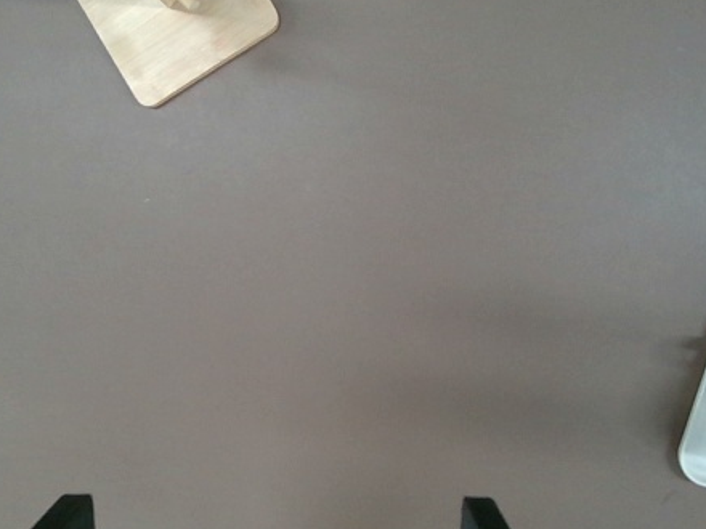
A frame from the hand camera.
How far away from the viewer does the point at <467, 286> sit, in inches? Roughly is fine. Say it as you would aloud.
Twenty-five inches

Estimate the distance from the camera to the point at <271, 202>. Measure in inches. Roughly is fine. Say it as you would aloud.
Twenty-five inches

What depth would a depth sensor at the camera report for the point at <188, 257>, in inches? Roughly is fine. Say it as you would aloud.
Twenty-five inches

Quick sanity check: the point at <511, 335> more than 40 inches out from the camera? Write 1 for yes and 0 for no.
0

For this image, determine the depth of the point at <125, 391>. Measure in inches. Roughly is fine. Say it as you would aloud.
Twenty-six inches

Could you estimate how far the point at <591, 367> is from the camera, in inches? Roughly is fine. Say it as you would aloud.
Twenty-five inches

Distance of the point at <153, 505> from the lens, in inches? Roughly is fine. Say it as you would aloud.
Twenty-six inches

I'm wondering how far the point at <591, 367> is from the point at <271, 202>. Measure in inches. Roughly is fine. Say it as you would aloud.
Fourteen inches

